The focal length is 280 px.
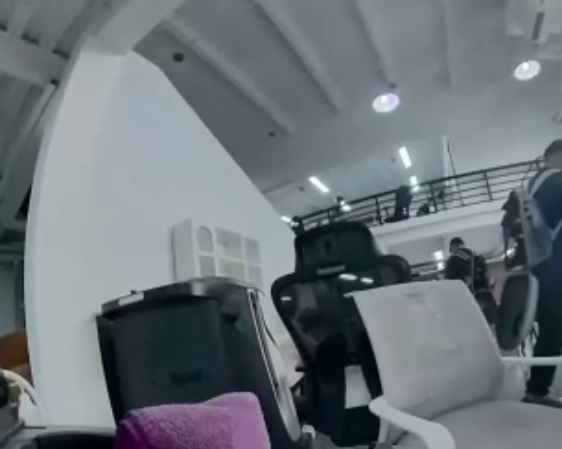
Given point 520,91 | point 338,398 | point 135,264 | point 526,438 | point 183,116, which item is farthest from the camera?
point 520,91

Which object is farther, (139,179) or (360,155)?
(360,155)

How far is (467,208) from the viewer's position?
505.6 centimetres

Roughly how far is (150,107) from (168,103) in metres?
0.29

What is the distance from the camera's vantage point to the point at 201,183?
124.13 inches

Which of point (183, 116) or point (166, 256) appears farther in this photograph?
point (183, 116)

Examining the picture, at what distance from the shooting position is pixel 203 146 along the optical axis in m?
3.37

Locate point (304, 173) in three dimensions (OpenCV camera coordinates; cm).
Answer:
(54.7, -122.7, 701.2)

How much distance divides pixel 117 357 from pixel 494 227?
624.7 centimetres

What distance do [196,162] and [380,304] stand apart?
2.84 m

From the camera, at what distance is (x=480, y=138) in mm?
5212

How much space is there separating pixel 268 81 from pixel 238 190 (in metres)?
3.51

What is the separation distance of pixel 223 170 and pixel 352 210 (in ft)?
12.65

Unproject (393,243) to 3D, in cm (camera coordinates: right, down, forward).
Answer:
(234.2, 33.5, 563.3)

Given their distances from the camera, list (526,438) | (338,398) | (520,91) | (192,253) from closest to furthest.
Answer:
(526,438)
(338,398)
(192,253)
(520,91)

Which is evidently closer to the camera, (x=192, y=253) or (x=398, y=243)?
(x=192, y=253)

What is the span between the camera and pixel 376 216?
20.444ft

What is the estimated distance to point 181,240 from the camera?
259.2 cm

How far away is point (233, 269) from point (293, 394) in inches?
67.85

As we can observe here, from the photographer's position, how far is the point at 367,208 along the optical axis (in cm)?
641.7

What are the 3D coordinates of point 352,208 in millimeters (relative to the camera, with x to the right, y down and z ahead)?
(1661, -412, 6621)

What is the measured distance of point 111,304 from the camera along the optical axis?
100.2 centimetres

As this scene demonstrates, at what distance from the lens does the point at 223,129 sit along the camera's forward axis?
659.3cm
